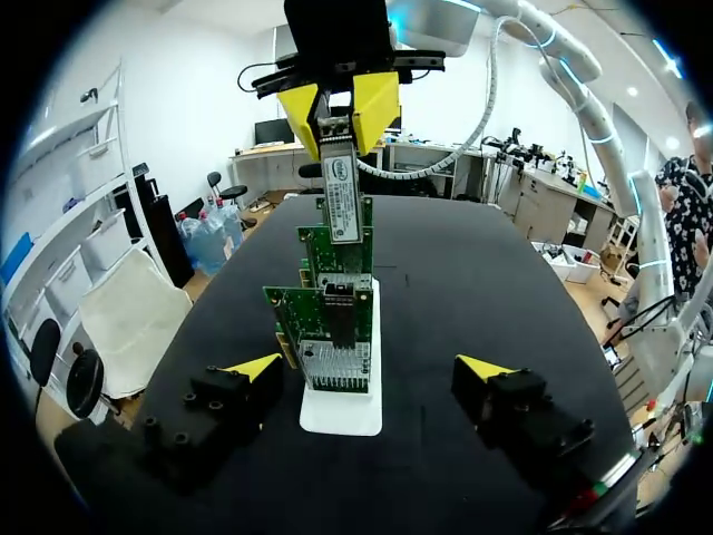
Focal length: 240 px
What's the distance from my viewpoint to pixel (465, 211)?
~0.624m
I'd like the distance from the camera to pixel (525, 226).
~1.717m
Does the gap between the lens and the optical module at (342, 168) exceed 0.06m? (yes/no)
yes
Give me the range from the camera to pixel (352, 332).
~0.136m
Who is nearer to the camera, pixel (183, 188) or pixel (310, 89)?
pixel (310, 89)
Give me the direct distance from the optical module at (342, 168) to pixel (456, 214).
~0.573m
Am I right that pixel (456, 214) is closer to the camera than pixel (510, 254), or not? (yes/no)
no
